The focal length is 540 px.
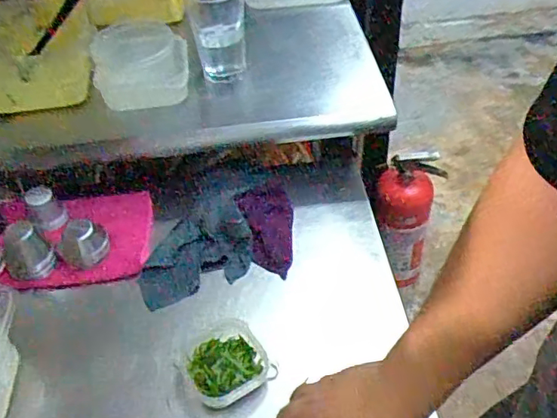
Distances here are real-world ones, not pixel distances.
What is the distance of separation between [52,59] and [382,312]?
530 mm

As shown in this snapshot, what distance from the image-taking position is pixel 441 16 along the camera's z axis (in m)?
2.157

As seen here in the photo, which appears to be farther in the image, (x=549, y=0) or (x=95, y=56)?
(x=549, y=0)

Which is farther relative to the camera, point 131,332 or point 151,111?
point 151,111

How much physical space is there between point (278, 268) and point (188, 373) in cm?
17.9

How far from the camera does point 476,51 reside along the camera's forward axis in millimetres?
2133

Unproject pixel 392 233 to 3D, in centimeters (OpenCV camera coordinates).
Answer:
(28.4, 6.1, 135.8)

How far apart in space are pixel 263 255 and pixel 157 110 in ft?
0.811

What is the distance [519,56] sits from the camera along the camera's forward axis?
2090 millimetres

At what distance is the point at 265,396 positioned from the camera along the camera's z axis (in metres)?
0.575

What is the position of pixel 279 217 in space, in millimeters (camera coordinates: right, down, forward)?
(2, 12, 732)

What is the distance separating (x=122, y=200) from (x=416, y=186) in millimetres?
796

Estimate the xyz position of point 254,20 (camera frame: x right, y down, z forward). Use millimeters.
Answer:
(-41, -323, 933)

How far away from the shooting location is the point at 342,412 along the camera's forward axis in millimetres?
479

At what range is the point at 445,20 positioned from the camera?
2.175 meters

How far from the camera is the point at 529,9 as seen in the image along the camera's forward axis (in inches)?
89.60

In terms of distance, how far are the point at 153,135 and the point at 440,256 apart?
3.709 feet

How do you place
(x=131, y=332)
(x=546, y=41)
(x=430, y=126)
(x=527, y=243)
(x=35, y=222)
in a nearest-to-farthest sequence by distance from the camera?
1. (x=527, y=243)
2. (x=131, y=332)
3. (x=35, y=222)
4. (x=430, y=126)
5. (x=546, y=41)

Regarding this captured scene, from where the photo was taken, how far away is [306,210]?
2.478ft

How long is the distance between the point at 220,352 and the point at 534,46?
2020mm

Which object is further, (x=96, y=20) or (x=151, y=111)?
(x=96, y=20)

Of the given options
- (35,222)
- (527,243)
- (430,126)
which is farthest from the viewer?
(430,126)

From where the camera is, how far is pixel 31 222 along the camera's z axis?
0.709 m
